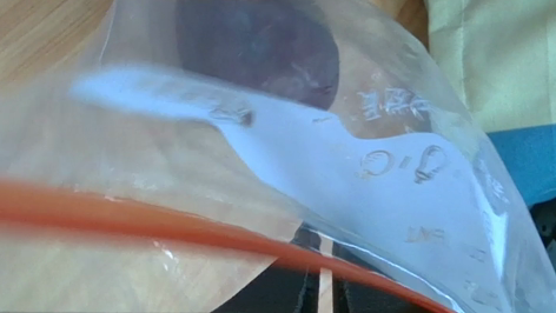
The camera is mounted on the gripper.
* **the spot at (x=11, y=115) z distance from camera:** 252 mm
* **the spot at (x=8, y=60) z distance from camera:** 250 mm
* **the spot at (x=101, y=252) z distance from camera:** 276 mm
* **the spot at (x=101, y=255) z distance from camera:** 276 mm
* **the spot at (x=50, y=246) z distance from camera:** 265 mm
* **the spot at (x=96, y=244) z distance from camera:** 275 mm
